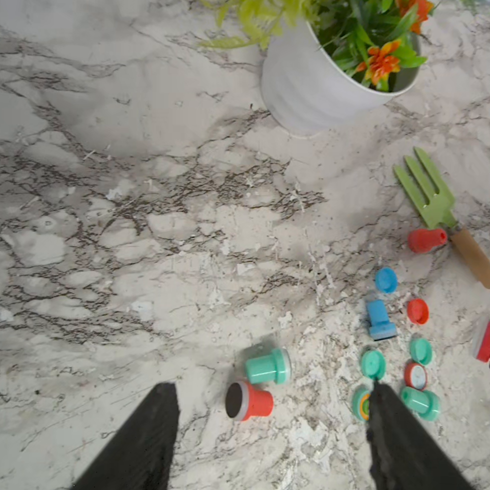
If you cut the picture in two and binned the half with the green garden fork at (428, 197), which half, left or right, did you bin?
right
If the teal cap at (372, 362) swapped spots with whatever lies at the centre of the frame, would the teal cap at (372, 362) head left or right?
left
Moving sideways, through which edge could the blue stamp at (376, 319) leave the frame after the shorter trip: right or left?
right
On a round trip from its current spot to the green garden fork at (428, 197) and back, does the gripper's outbound leg head left in the camera view?
no
